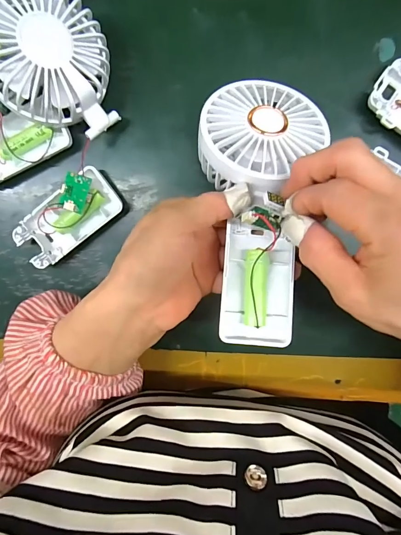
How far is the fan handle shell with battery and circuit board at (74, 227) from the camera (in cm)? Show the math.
Endpoints: (17, 246), (104, 176)
Actual span ≈ 9.3 cm
Span in the image = sqrt((104 - 17)^2 + (246 - 176)^2) = 112 px
Focal length ≈ 330 px
Distance from the camera = focal length * actual span / span in the image = 330 * 9.3 / 112 = 27.4 cm
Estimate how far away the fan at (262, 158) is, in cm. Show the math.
Endpoints: (263, 80), (263, 346)
Actual span ≈ 16.9 cm
Span in the image = 346 - 80 = 266 px
Distance from the camera = focal length * actual span / span in the image = 330 * 16.9 / 266 = 21.0 cm
